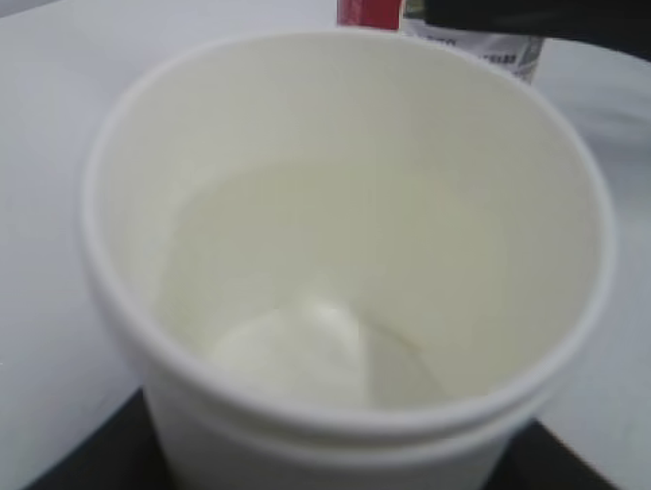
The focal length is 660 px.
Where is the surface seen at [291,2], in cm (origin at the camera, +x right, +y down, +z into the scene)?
(-2.3, -16.2, 43.9)

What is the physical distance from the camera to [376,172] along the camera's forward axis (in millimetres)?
118

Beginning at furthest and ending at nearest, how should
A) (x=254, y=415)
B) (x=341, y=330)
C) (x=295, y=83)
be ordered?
1. (x=341, y=330)
2. (x=295, y=83)
3. (x=254, y=415)

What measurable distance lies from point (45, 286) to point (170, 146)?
13.1 cm

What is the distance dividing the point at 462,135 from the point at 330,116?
22 millimetres

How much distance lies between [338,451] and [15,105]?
0.934 ft

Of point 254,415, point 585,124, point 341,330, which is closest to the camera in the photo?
point 254,415

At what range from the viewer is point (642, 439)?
0.178 metres

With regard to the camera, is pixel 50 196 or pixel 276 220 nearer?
pixel 276 220

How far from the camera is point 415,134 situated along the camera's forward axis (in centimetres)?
11.0

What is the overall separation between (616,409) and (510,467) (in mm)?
111

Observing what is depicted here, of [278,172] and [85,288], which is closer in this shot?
[278,172]

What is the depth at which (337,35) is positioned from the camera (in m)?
0.102

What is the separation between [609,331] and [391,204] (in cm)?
12.1

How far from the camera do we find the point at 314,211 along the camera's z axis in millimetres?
124

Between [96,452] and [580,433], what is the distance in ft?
0.442

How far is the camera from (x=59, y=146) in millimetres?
274

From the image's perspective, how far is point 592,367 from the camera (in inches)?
7.76

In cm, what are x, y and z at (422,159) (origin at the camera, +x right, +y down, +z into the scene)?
(1.6, -1.4, 11.2)

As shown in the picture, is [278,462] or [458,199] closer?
[278,462]

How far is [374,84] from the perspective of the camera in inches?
4.21

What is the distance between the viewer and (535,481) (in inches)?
3.31

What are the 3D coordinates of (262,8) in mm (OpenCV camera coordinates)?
(-41, -153, 426)
